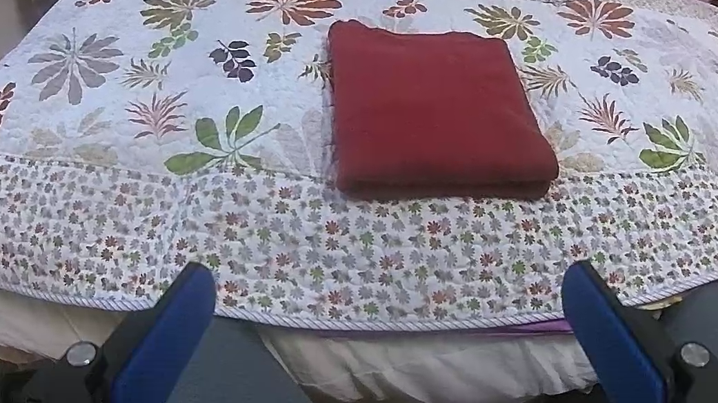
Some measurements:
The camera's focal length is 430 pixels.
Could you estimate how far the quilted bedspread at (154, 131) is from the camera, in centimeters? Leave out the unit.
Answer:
43.5
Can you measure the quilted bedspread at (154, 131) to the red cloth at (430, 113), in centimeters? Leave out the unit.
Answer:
31.5
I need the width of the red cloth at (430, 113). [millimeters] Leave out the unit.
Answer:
225
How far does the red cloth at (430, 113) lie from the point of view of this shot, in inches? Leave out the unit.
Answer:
17.8
